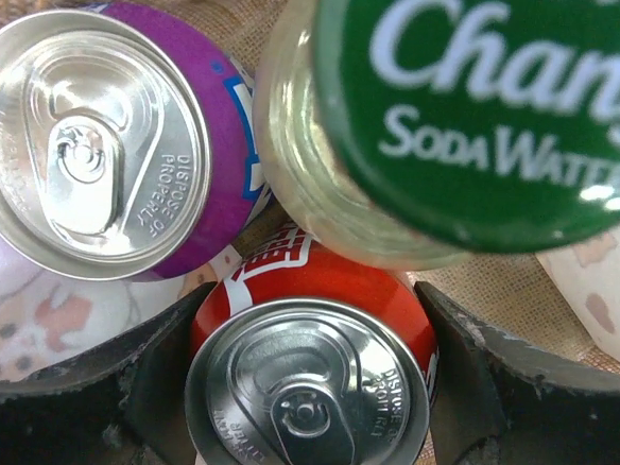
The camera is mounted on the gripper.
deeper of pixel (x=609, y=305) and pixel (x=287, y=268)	pixel (x=609, y=305)
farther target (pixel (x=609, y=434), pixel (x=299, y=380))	pixel (x=299, y=380)
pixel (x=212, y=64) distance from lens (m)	0.09
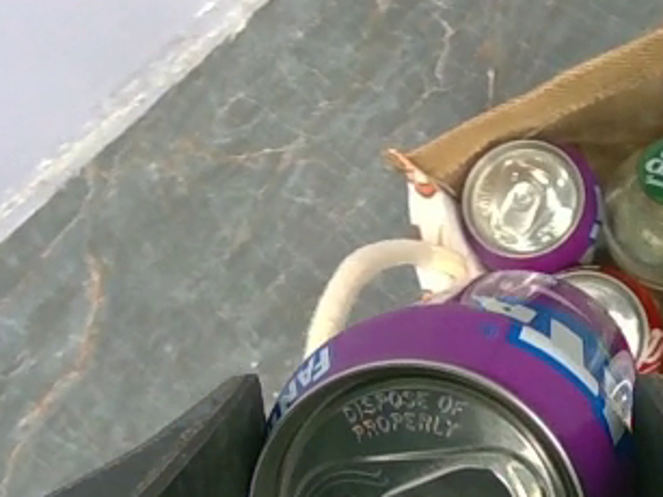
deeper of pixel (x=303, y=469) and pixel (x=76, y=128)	pixel (x=76, y=128)
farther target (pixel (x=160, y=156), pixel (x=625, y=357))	pixel (x=160, y=156)
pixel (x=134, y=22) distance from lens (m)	0.55
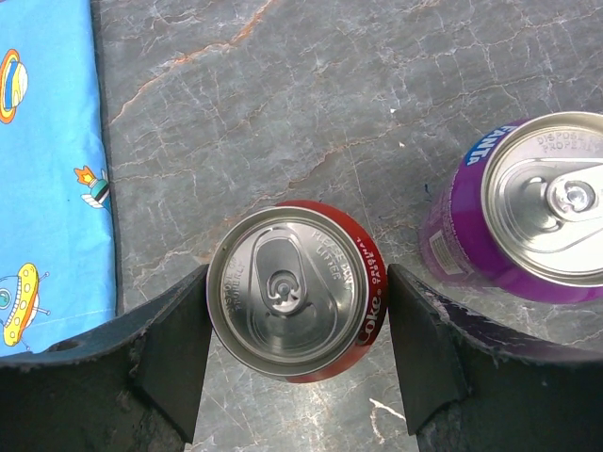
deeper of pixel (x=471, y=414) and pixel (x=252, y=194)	pixel (x=252, y=194)
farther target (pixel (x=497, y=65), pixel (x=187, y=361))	pixel (x=497, y=65)
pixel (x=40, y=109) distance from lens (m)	0.27
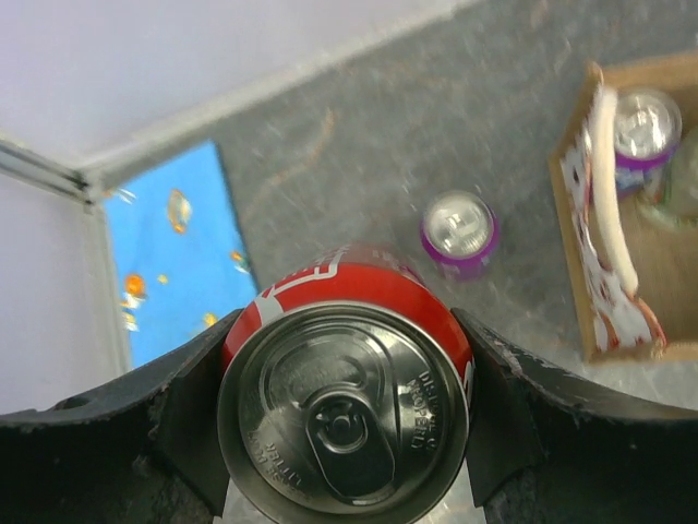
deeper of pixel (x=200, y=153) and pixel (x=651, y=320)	pixel (x=200, y=153)
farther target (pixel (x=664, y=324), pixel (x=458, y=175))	pixel (x=458, y=175)
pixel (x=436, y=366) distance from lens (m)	0.10
